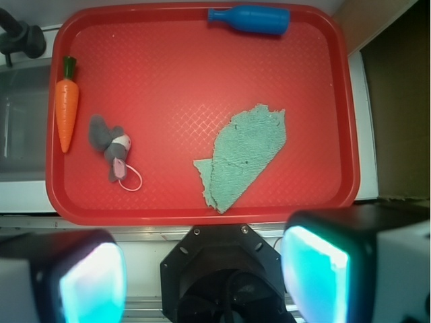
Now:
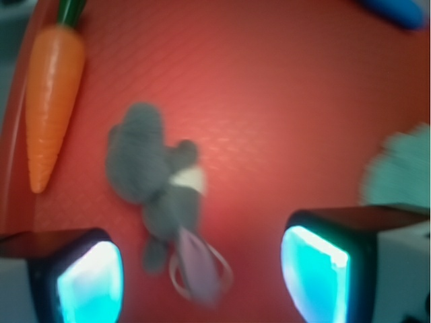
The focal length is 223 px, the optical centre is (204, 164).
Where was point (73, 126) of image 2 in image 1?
[77, 123]
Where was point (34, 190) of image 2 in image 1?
[63, 151]
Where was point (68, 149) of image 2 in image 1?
[76, 133]
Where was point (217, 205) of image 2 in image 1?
[140, 153]
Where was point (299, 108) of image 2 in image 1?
[182, 103]
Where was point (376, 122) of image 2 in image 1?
[229, 106]
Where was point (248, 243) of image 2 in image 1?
[155, 169]
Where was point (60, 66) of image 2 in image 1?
[68, 98]
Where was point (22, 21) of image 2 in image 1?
[46, 73]
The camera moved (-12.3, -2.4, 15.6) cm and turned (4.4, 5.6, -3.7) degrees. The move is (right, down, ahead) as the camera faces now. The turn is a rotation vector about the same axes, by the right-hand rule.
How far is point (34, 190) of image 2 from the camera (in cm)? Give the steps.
Match in image 1: (63, 151)
Lens distortion: too large to triangulate
Estimated depth ≈ 11.7 cm
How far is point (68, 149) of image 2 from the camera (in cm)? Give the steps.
Match in image 1: (76, 133)
Lens distortion: too large to triangulate
Estimated depth ≈ 13.2 cm
